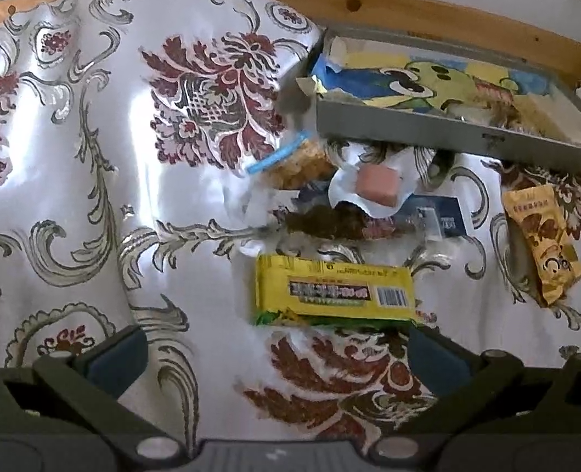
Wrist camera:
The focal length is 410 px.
Prompt: How much farther than point [59, 129] is point [450, 26] from the camera (cm)? Number only.
Response: 20.8

Prompt: Point [198, 46] is further than point [136, 141] by how much (cm)? Number only.
Response: 9.3

Prompt: Distance of point [529, 231] from the lens (cm)? Number only.
Response: 30.7

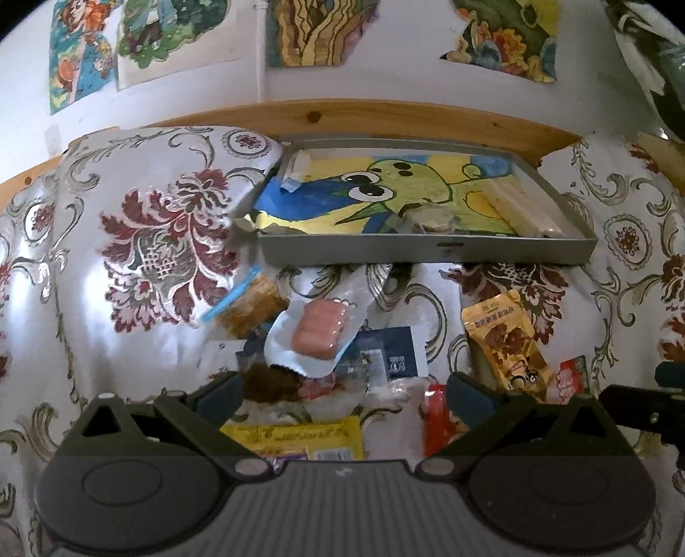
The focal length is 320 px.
Prompt: How much farther than point [489, 427] is point [377, 263] from the camera (cm)? Number only.
Response: 21.7

Prompt: Distance of point [500, 196] from the lens (cm)? Number only.
Response: 33.4

